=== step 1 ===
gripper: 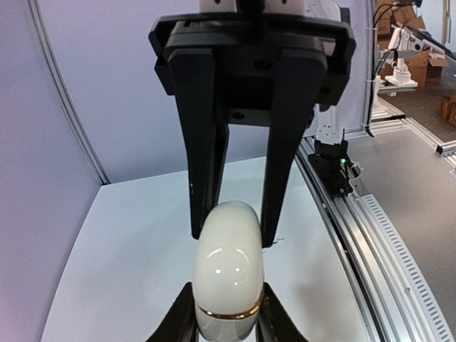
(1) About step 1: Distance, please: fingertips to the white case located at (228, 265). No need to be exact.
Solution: About 36 mm from the white case located at (228, 265).
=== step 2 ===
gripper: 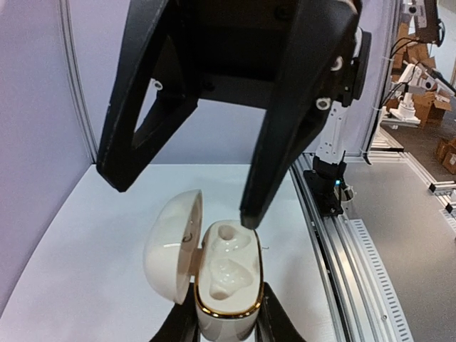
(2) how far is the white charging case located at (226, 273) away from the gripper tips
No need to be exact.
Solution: I estimate 28 mm.
